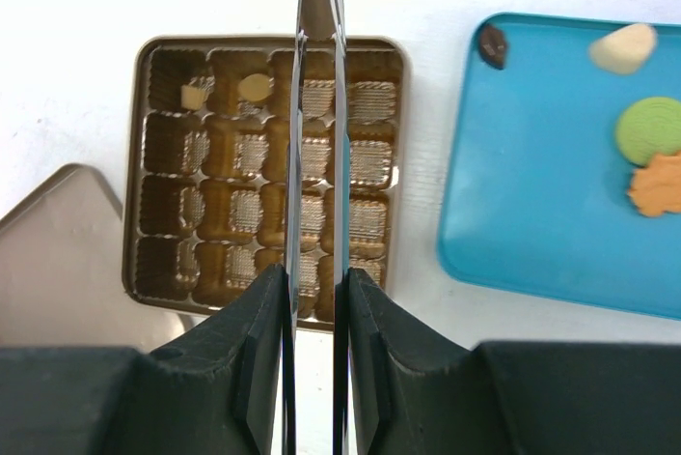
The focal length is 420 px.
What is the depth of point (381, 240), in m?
0.300
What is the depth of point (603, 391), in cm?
3.1
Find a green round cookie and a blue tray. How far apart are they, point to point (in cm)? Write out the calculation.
Green round cookie: at (657, 122), depth ~ 26.2 cm
Blue tray: at (546, 233), depth ~ 28.4 cm
Gap across the image ~ 9.2 cm
Depth gap = 28.4 - 26.2 = 2.2 cm
Distance = sqrt(gap across the image**2 + depth gap**2) = sqrt(9.2**2 + 2.2**2) = 9.5 cm
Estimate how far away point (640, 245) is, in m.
0.273
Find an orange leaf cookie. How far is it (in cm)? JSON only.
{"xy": [667, 184], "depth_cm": 25.5}
